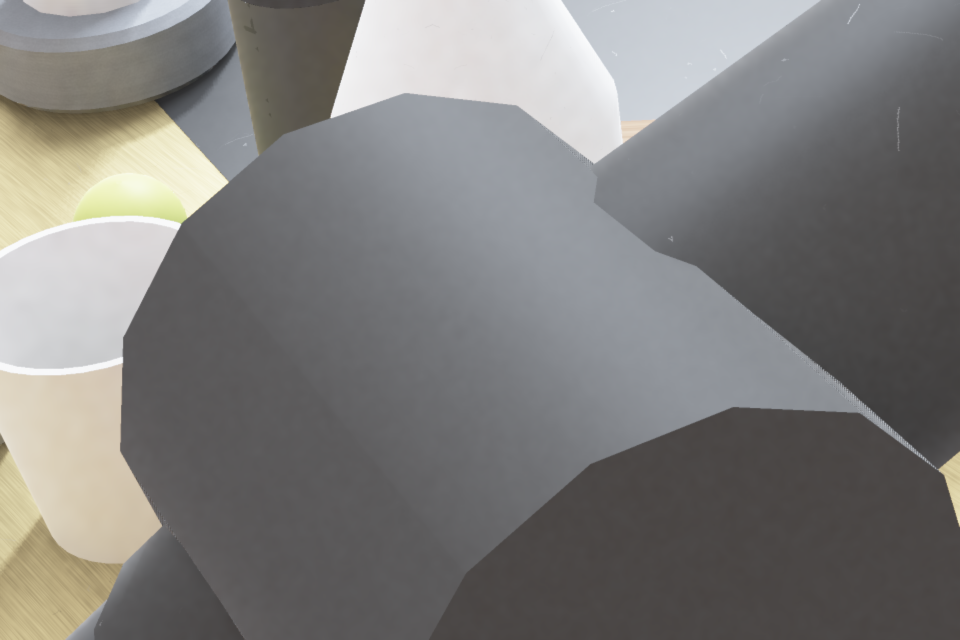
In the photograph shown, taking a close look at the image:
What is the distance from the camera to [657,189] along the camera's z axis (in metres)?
0.441

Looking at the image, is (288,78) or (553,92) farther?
(288,78)

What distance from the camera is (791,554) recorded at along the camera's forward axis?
40.0 cm

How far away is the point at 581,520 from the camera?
378 mm

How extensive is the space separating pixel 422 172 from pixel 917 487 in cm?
9.6

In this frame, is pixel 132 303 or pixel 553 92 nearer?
pixel 553 92

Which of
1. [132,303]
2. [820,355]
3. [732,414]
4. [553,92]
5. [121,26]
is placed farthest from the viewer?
[121,26]

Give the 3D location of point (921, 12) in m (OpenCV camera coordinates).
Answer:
(0.075, -0.052, 0.462)

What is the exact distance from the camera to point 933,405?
44.3cm

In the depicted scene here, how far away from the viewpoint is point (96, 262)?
893 mm

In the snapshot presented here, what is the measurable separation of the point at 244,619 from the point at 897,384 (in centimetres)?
11.0

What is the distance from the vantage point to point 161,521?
0.478 metres

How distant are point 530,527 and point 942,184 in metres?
0.108

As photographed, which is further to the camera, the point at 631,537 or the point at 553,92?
the point at 553,92

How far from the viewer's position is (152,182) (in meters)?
0.993

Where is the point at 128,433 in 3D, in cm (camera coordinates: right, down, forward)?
(-6.0, 1.9, 46.8)

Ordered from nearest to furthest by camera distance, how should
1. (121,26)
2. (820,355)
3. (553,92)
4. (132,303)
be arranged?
1. (820,355)
2. (553,92)
3. (132,303)
4. (121,26)

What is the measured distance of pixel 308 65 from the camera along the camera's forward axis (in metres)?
0.939

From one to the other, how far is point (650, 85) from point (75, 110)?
0.774ft

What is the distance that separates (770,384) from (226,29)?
0.772m

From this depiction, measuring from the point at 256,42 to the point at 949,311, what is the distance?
53.3 centimetres

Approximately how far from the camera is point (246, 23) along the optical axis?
3.086 feet

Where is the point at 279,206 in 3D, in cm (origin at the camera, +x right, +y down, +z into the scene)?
(-3.3, -1.9, 44.6)
